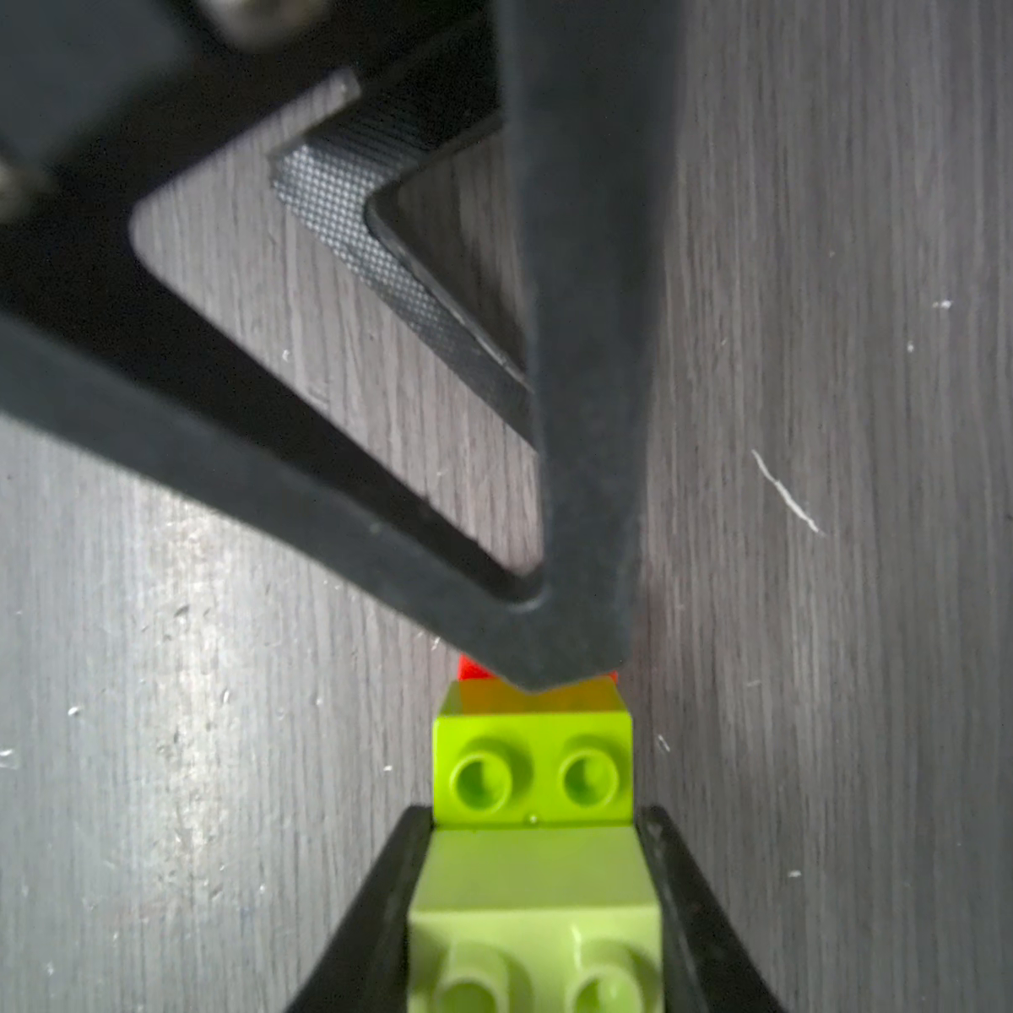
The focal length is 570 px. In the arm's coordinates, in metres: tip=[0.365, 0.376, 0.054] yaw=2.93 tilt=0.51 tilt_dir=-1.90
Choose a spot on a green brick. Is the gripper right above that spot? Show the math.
Green brick: pixel (537, 919)
Going straight down, the gripper lands at: (559, 833)
Gap right in the picture ≈ -0.004 m
Gap up in the picture ≈ 0.001 m
Picture right, in the arm's axes = (cos(yaw), sin(yaw)) = (cos(2.93), sin(2.93)) = (-0.978, 0.210)
Picture up, in the arm's axes = (-sin(yaw), cos(yaw)) = (-0.210, -0.978)
Move = gap right * picture right + gap up * picture up = -0.004 * (-0.978, 0.210) + 0.001 * (-0.210, -0.978) = (0.004, -0.002) m
Goal = tip + move = (0.365, 0.376) + (0.004, -0.002) = (0.369, 0.374) m
Distance to move = sqrt(0.004^2 + (-0.002)^2) = 0.004 m
Lined up (within 0.02 m)? 0.004 < 0.02, so yes
